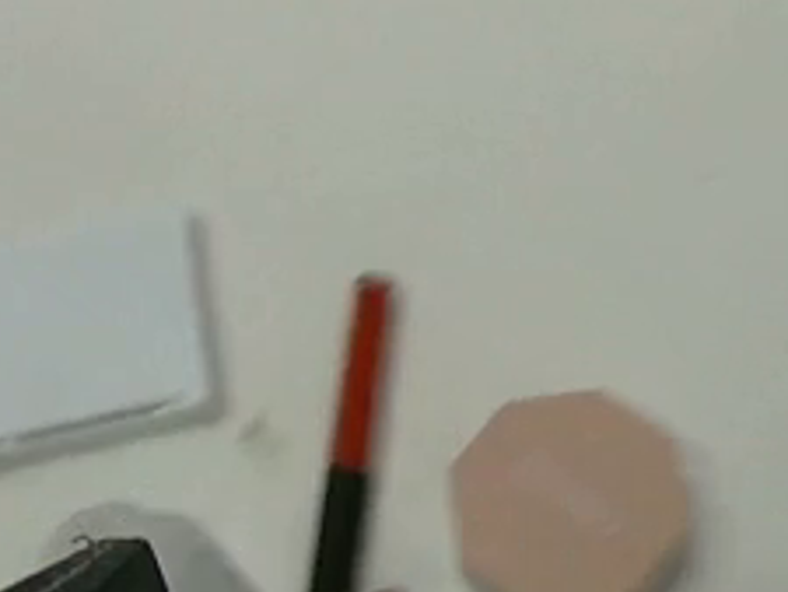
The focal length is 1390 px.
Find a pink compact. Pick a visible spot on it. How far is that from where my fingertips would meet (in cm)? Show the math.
Where the fingertips would meet: at (562, 570), depth ≈ 14.9 cm
Pink compact: at (569, 513), depth ≈ 37.3 cm
Ahead = object depth − fingertip depth = 37.3 − 14.9 = 22.4 cm
Right of the fingertips ≈ 0.2 cm
Down from the fingertips ≈ 1.6 cm
Straight-line distance = √(ahead² + right² + down²) = √(22.4² + 0.2² + 1.6²) = 22.5 cm
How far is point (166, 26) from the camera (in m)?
0.487
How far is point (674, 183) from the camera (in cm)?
45.1
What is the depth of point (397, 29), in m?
0.483
